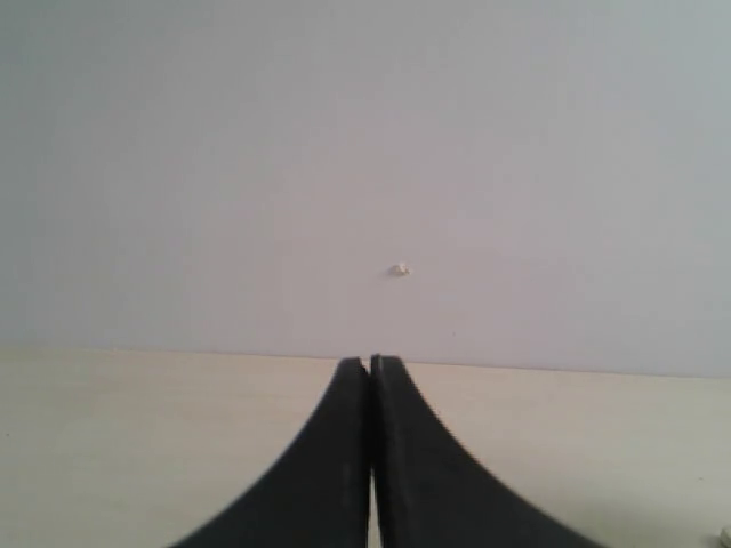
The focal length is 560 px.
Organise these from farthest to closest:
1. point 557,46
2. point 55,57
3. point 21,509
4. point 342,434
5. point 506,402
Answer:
point 506,402
point 557,46
point 55,57
point 21,509
point 342,434

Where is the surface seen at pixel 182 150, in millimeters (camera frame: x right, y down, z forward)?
(-194, -106, 605)

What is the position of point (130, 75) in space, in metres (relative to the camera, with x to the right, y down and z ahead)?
(-0.236, -0.175, 0.575)

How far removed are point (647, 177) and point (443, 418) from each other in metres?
0.369

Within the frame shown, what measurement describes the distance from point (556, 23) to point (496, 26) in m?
0.065

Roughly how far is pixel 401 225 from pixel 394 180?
0.054 m

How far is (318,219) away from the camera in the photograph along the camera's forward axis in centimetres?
64.7

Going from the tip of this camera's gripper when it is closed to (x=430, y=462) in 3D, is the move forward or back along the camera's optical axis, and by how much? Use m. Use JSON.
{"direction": "back", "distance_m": 0.043}

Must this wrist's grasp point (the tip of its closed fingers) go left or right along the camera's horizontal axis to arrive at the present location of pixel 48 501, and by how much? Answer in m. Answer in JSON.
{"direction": "left", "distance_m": 0.243}

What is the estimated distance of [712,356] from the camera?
771mm

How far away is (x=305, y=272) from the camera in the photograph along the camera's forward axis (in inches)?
26.32

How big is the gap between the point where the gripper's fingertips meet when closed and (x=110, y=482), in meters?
0.431

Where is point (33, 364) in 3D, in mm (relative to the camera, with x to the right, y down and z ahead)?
(-367, 129, 633)

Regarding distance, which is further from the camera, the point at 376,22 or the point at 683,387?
the point at 683,387

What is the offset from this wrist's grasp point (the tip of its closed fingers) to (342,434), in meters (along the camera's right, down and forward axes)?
(-0.005, -0.004, -0.034)

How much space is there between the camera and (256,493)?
70 millimetres

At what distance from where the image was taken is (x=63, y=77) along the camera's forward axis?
570 mm

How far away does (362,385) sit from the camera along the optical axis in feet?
0.332

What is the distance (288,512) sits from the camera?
66 mm

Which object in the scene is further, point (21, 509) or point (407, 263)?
point (407, 263)

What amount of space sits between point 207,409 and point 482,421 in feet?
0.959

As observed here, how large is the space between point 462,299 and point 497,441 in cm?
18.2

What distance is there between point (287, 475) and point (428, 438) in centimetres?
2.1

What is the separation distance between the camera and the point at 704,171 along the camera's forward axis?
673 mm

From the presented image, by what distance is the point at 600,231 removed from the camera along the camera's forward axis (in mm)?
688

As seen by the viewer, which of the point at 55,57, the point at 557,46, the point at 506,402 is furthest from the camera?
the point at 506,402

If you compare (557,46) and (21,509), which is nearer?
(21,509)
